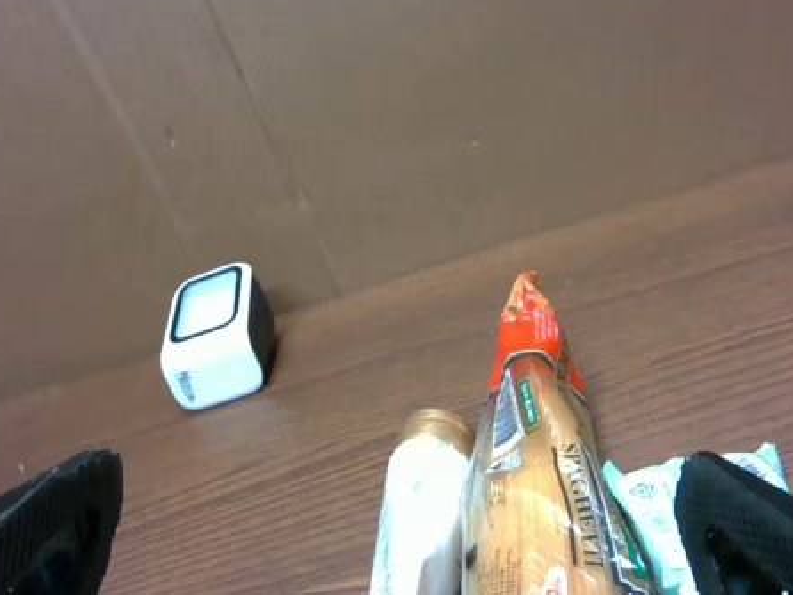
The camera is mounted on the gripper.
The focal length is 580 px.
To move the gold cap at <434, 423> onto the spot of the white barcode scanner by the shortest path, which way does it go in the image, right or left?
left
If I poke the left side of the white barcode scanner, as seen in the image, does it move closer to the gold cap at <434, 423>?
yes
